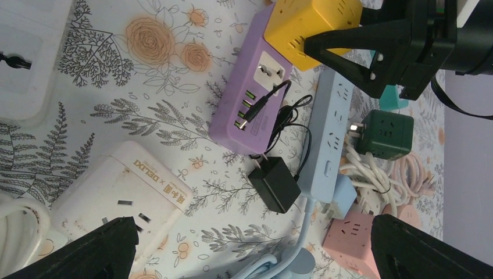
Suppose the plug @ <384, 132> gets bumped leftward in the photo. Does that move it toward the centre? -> Yes
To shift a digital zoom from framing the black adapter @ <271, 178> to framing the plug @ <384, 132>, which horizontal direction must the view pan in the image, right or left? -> Right
